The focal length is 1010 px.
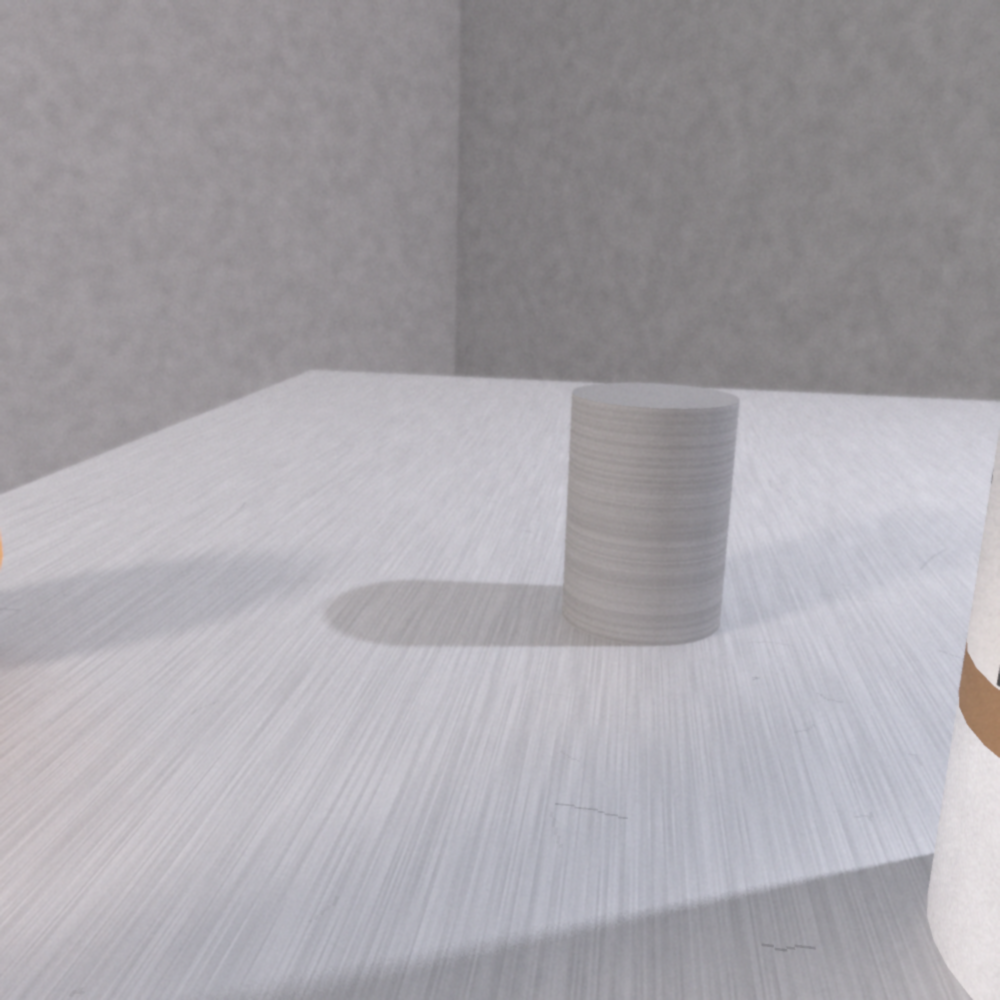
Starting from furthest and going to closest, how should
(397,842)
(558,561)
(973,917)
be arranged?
(558,561) > (397,842) > (973,917)

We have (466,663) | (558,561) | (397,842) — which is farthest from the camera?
(558,561)

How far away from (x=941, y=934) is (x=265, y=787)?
131mm

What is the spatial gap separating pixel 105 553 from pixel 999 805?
0.300 m

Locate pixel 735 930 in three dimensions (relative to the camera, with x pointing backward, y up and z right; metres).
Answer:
(-0.172, -0.073, 0.040)

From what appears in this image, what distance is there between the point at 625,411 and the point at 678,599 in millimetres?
56

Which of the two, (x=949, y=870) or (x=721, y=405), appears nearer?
(x=949, y=870)

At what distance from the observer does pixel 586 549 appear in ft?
0.962

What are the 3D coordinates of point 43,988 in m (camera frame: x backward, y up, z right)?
(-0.155, -0.075, -0.070)

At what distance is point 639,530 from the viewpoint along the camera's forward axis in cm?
28.3

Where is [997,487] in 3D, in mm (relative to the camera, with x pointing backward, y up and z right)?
(-155, 2, 76)

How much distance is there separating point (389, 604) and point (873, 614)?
15.3 cm

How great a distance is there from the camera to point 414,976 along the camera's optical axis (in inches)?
6.27

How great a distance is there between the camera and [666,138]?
3.380 metres

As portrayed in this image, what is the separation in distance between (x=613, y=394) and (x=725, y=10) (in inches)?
129.06

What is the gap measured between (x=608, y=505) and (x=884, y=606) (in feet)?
0.356

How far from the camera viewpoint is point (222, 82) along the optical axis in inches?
137.19

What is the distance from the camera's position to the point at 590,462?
0.941 ft

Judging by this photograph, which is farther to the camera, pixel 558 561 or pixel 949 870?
pixel 558 561

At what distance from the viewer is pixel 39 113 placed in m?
3.131

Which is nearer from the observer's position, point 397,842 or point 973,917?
point 973,917

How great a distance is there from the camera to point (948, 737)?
24.2cm

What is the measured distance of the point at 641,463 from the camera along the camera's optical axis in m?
0.278
